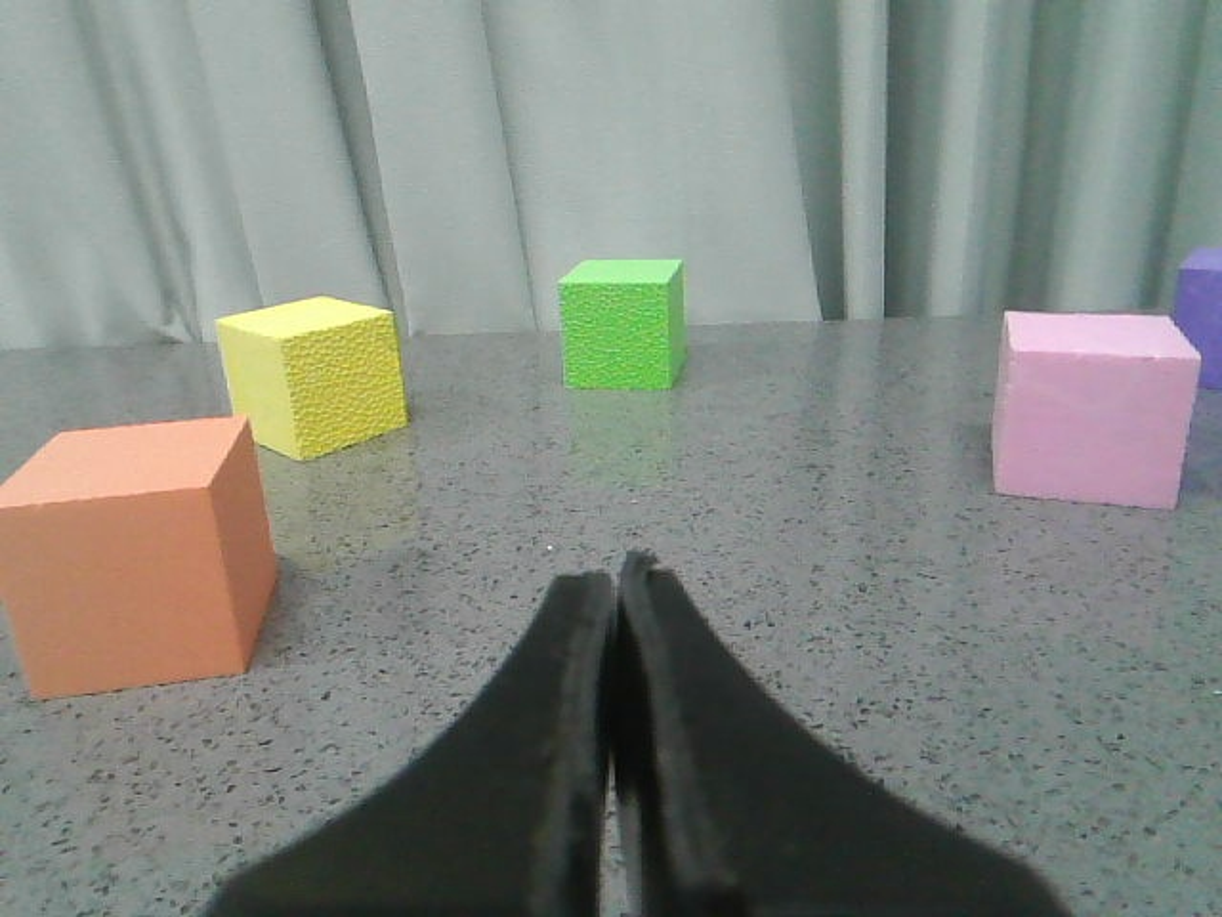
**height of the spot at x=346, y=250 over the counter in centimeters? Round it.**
6 centimeters

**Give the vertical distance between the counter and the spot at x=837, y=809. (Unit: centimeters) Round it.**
12 centimeters

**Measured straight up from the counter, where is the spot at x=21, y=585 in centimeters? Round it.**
4 centimeters

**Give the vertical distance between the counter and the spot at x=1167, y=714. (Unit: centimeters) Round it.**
0 centimeters

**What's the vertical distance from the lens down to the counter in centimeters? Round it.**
17 centimeters

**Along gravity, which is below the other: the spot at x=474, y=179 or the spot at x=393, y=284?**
the spot at x=393, y=284

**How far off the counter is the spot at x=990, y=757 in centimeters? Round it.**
0 centimeters

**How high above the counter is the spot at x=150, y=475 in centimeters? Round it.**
6 centimeters

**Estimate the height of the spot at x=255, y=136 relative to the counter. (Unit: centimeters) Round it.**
14 centimeters

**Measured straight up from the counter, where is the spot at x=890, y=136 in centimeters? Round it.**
12 centimeters

